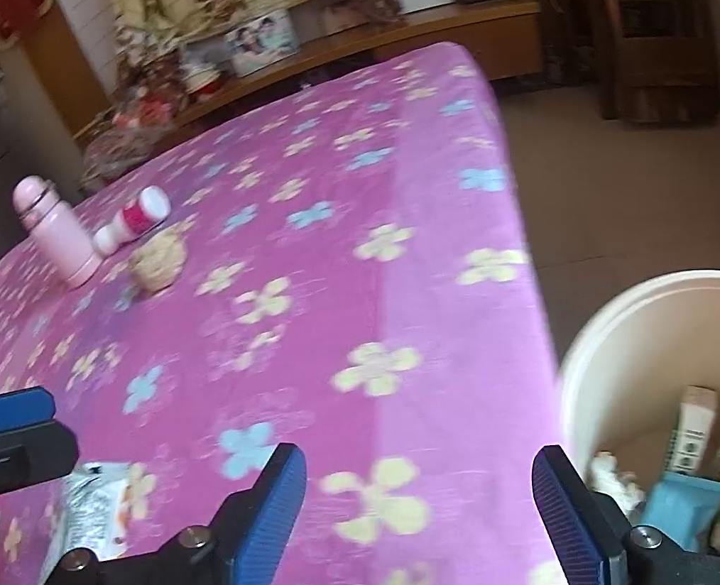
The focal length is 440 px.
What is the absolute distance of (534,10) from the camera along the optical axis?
1076 mm

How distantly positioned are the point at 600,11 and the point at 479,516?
1.33m

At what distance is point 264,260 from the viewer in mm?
346

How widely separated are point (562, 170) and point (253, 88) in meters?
1.03

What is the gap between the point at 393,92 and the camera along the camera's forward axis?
1.795 ft

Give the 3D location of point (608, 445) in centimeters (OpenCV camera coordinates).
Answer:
(26.7, 16.4, 39.7)

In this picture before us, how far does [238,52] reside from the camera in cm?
143.9

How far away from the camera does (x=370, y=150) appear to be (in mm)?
423

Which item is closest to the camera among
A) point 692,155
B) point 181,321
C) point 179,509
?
point 179,509

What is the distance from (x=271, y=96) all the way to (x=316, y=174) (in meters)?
1.22

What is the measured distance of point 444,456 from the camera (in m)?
0.18

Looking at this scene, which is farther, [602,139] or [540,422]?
[602,139]

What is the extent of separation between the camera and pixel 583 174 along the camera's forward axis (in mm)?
999

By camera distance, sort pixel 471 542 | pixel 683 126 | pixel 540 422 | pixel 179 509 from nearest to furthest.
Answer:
1. pixel 471 542
2. pixel 540 422
3. pixel 179 509
4. pixel 683 126

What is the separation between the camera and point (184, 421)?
0.25 metres

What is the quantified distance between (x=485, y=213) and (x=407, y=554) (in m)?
0.22

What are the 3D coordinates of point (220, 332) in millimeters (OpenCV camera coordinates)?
(-100, 27, 300)

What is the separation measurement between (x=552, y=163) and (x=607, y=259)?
0.41 metres

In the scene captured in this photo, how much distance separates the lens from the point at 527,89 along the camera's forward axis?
57.56 inches

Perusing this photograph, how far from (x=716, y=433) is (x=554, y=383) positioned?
0.33 metres

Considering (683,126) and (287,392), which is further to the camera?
(683,126)

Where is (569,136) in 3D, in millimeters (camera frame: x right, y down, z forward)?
(612, -487, 1153)

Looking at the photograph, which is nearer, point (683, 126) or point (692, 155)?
point (692, 155)
